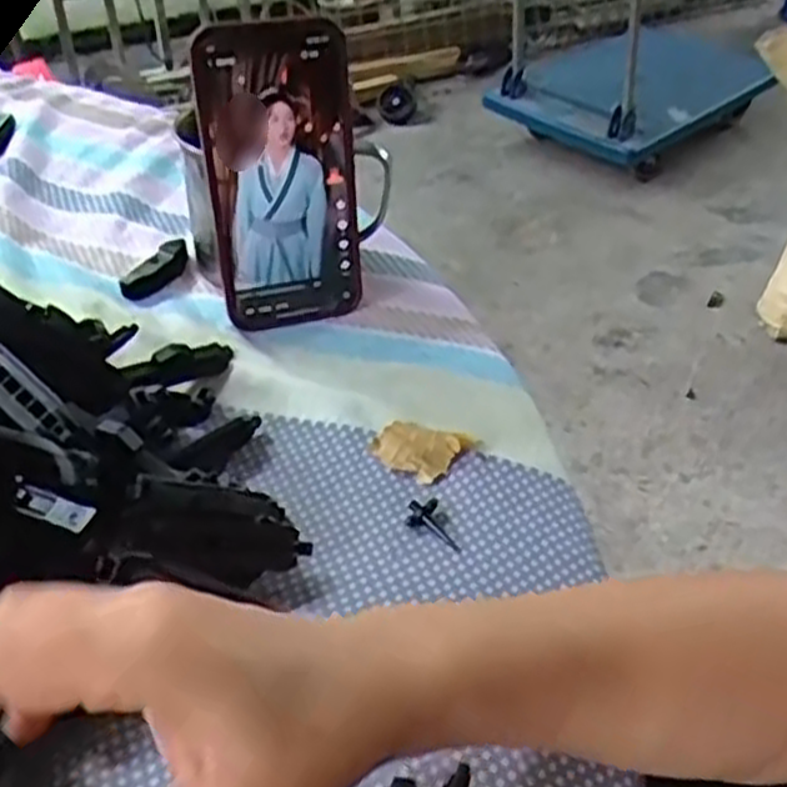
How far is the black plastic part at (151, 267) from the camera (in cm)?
54.2
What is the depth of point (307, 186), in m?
0.481
